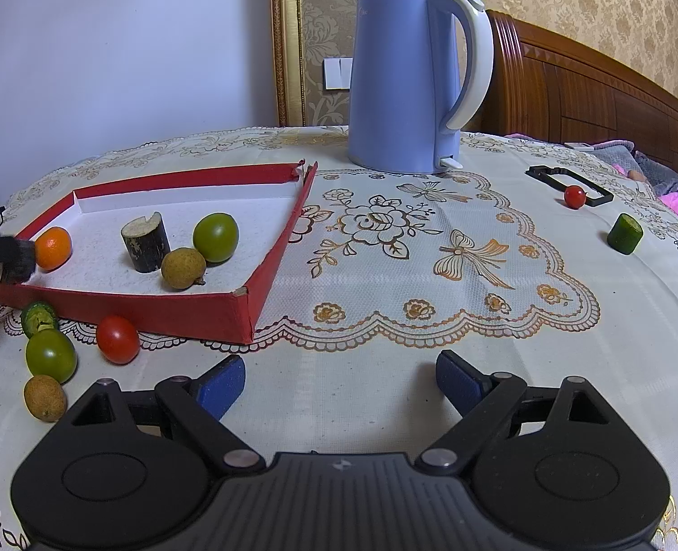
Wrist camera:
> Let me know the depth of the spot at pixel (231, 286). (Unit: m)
Approx. 0.214m.
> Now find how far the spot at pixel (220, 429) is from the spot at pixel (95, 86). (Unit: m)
Approx. 1.155m.
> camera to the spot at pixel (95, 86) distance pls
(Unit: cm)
Approx. 71.5cm.
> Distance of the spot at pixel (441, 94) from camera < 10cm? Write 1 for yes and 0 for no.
0
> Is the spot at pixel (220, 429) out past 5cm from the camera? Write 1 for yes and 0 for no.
1
